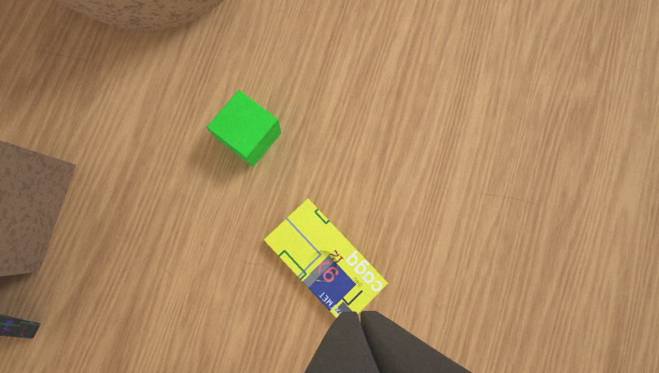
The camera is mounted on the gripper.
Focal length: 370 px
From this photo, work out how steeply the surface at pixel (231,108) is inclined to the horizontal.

roughly 0 deg

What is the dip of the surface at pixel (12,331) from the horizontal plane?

roughly 90 deg

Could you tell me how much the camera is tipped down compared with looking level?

roughly 81 deg

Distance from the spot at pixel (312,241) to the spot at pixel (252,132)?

roughly 3 inches

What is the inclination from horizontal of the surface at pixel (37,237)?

roughly 90 deg

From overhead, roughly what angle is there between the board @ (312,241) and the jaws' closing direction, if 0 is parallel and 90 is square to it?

roughly 48 deg

